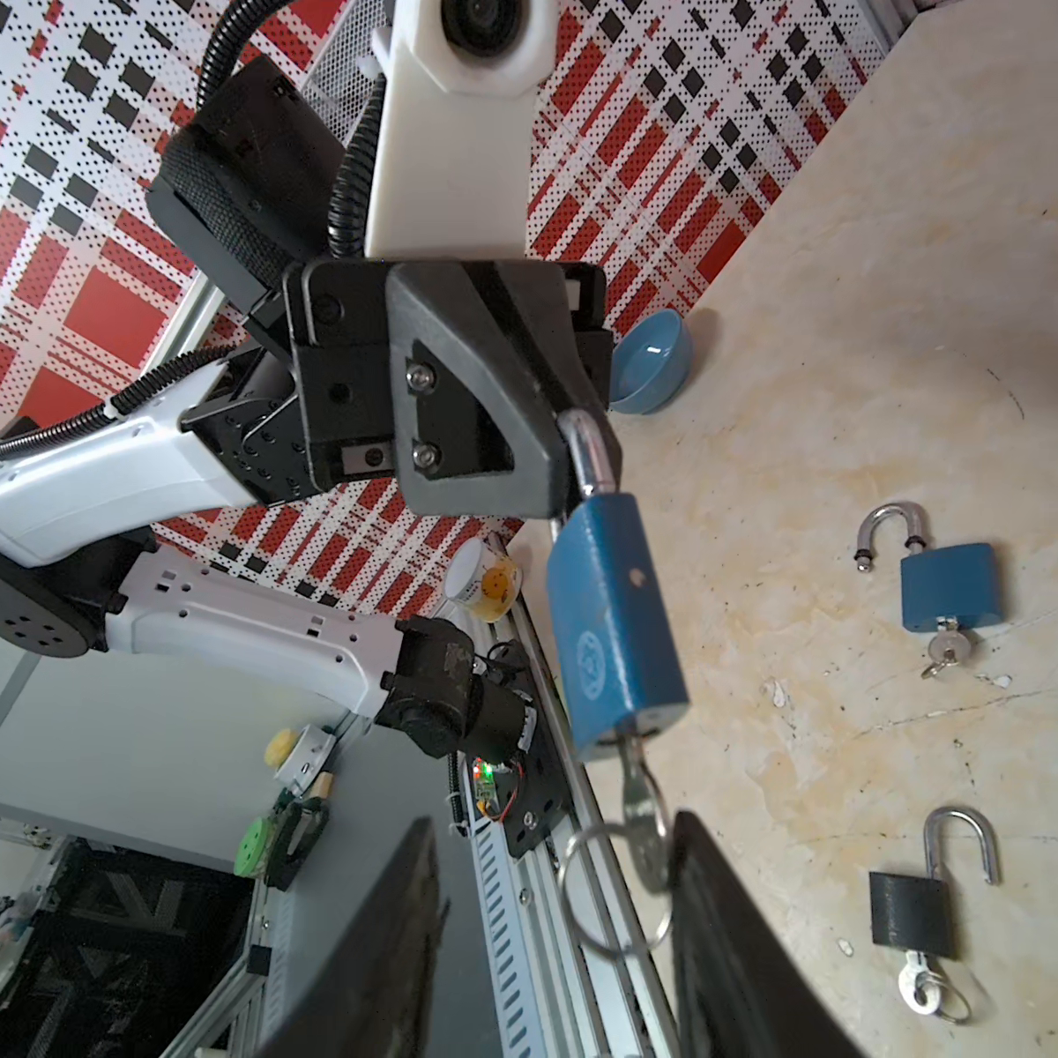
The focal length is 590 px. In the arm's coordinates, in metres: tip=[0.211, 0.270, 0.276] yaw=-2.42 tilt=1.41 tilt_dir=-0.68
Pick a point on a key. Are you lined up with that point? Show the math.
Key: at (644, 816)
Where the gripper would land if lowered straight down: (536, 855)
Gap right in the picture ≈ 0.018 m
Gap up in the picture ≈ 0.002 m
Picture right, in the arm's axes = (cos(yaw), sin(yaw)) = (cos(-2.42), sin(-2.42)) = (-0.751, -0.661)
Picture up, in the arm's axes = (-sin(yaw), cos(yaw)) = (0.661, -0.751)
Move = gap right × picture right + gap up × picture up = 0.018 × (-0.751, -0.661) + 0.002 × (0.661, -0.751) = (-0.012, -0.013) m
Goal = tip + move = (0.211, 0.270) + (-0.012, -0.013) = (0.199, 0.257) m
Distance to move = √((-0.012)² + (-0.013)²) = 0.018 m
Lined up (within 0.02 m)? 0.018 < 0.02, so yes
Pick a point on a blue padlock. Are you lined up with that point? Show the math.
Blue padlock: at (610, 631)
Where the gripper would land if lowered straight down: (536, 855)
Gap right in the picture ≈ 0.026 m
Gap up in the picture ≈ 0.022 m
Picture right, in the arm's axes = (cos(yaw), sin(yaw)) = (cos(-2.42), sin(-2.42)) = (-0.751, -0.661)
Picture up, in the arm's axes = (-sin(yaw), cos(yaw)) = (0.661, -0.751)
Move = gap right × picture right + gap up × picture up = 0.026 × (-0.751, -0.661) + 0.022 × (0.661, -0.751) = (-0.005, -0.034) m
Goal = tip + move = (0.211, 0.270) + (-0.005, -0.034) = (0.206, 0.236) m
Distance to move = √((-0.005)² + (-0.034)²) = 0.034 m
Lined up (within 0.02 m)? 0.034 ≥ 0.02, so no
